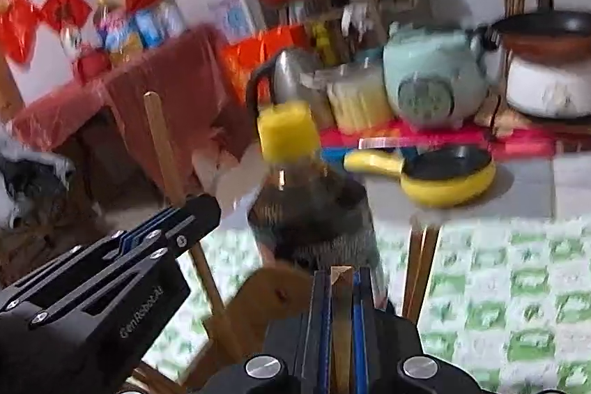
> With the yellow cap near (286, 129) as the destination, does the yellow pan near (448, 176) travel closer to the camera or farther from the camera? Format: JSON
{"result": "closer"}
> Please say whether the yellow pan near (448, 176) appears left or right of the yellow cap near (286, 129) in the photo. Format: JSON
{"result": "right"}
